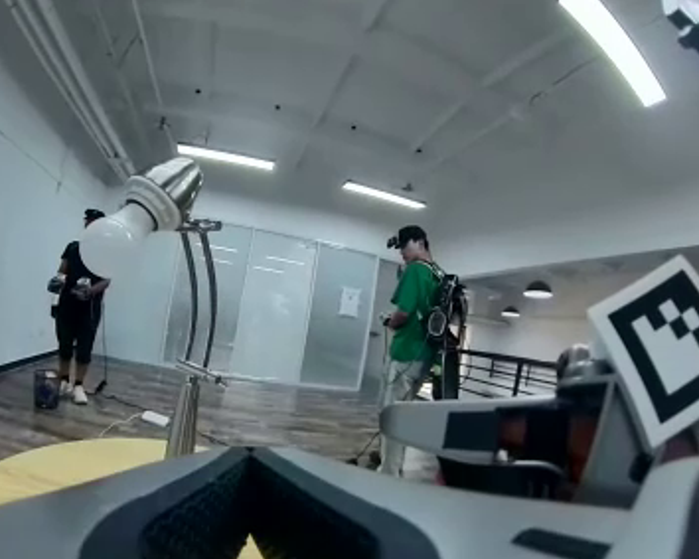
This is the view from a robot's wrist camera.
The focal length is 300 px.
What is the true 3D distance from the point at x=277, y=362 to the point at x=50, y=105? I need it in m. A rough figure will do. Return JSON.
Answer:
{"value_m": 4.75}
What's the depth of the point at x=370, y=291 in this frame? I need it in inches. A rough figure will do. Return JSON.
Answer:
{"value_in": 218}
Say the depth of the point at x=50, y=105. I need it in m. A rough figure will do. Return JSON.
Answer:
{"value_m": 1.87}
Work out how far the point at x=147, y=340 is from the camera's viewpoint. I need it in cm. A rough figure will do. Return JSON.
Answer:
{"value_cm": 379}
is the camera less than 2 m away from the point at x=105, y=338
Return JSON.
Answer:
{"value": false}
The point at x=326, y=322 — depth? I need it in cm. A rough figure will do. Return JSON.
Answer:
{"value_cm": 510}
